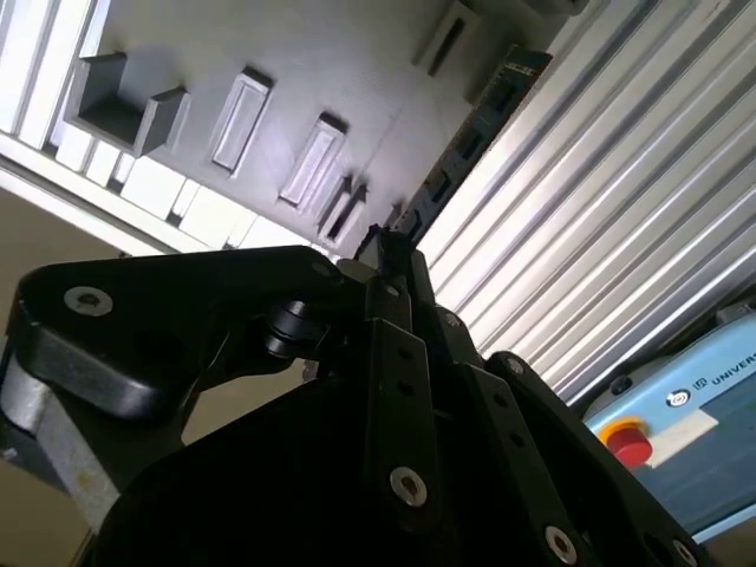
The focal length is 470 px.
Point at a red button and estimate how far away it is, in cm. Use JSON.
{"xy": [629, 443], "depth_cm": 33.3}
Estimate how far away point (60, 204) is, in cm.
29.6
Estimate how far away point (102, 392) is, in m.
0.07
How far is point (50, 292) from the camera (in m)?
0.07
